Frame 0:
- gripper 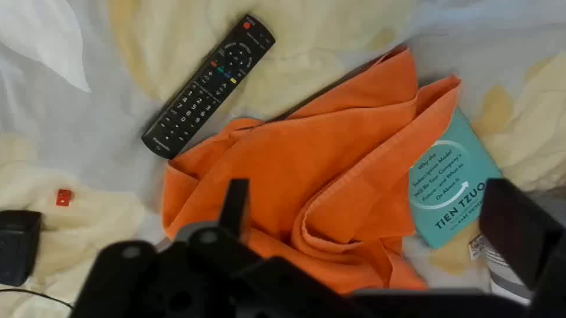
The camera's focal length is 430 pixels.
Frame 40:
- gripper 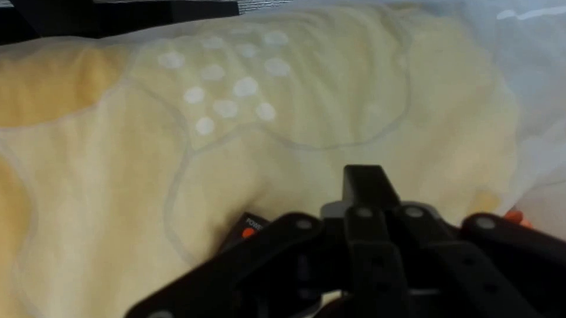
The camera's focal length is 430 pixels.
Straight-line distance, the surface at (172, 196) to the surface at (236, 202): 41 millimetres.
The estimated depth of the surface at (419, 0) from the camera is 352 millimetres.
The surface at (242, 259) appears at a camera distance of 105 millimetres.
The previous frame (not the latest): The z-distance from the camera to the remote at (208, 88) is 526 millimetres.
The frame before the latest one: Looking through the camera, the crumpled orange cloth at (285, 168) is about 566 millimetres away.
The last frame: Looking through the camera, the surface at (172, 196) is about 271 millimetres away.
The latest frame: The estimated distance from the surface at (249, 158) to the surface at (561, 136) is 265 millimetres.
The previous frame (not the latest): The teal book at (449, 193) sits 654 millimetres from the camera.
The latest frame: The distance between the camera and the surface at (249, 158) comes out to 285 millimetres.
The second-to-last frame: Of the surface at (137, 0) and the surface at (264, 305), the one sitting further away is the surface at (137, 0).
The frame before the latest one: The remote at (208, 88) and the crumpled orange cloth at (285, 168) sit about 143 millimetres from each other.
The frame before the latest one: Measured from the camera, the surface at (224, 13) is 520 millimetres away.
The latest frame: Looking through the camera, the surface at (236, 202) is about 281 millimetres away.
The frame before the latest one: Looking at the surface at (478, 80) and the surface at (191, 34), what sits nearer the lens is the surface at (191, 34).
